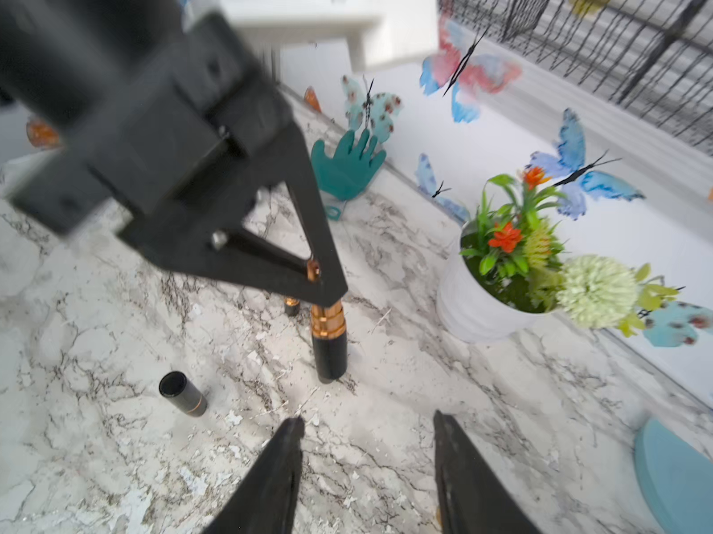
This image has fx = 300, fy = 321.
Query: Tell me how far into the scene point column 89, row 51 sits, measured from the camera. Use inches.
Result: 2.9 inches
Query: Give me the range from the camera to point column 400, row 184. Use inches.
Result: 21.6 inches
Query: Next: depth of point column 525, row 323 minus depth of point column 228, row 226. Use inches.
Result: 8.5 inches
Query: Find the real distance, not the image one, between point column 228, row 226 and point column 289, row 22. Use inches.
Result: 2.4 inches
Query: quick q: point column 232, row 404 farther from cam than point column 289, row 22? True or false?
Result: true
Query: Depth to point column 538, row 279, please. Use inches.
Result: 11.8 inches
